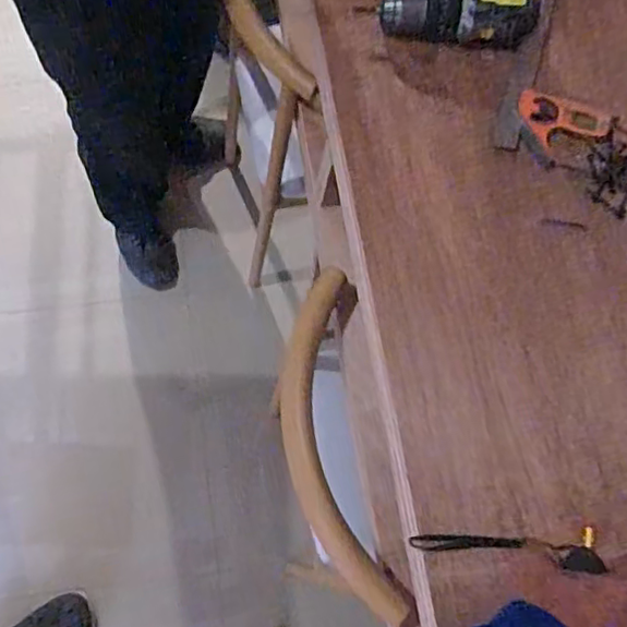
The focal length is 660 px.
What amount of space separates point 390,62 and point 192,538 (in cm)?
104.8

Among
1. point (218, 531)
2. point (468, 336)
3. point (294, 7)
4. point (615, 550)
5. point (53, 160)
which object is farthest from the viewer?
point (53, 160)

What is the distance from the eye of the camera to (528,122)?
2.384 feet

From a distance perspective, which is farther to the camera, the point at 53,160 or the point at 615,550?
the point at 53,160

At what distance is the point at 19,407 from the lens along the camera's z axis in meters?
1.380

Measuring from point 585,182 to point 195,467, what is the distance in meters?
1.016

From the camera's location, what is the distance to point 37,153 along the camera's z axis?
1574 millimetres

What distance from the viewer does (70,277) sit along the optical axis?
1451mm

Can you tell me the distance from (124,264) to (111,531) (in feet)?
1.956

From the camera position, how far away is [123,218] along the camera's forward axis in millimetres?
1451

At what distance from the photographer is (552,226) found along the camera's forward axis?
2.334 ft

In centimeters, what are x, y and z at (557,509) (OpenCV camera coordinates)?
(21.5, 17.8, 61.9)

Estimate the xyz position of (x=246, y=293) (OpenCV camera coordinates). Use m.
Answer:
(-0.160, -0.043, 1.510)

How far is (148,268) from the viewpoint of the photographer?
4.853 feet

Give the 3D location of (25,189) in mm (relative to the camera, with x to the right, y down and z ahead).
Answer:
(-672, -288, 1468)

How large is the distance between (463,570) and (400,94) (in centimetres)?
48.8

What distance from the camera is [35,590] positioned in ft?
4.204

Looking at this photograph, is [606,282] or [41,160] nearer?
[606,282]

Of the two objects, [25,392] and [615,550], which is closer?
[615,550]

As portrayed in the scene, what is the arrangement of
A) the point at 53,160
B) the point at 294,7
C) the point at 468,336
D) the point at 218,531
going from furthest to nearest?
1. the point at 53,160
2. the point at 218,531
3. the point at 294,7
4. the point at 468,336

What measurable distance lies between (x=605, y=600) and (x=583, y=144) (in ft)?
1.467

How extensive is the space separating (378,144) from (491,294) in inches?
7.87

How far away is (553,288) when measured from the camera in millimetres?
699
